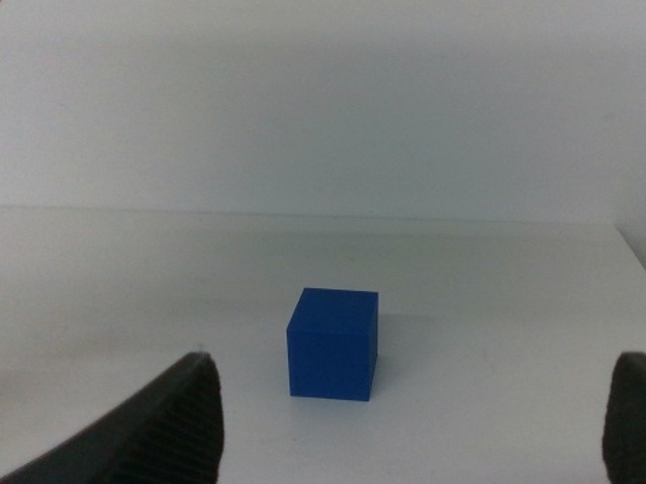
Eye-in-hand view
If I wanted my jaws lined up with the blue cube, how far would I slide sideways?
Left by 0.034 metres
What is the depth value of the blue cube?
0.377 metres
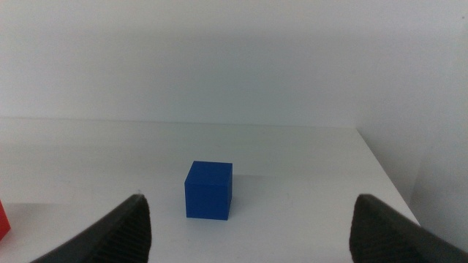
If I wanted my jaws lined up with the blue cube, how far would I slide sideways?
Left by 0.034 metres
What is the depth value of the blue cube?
0.376 metres
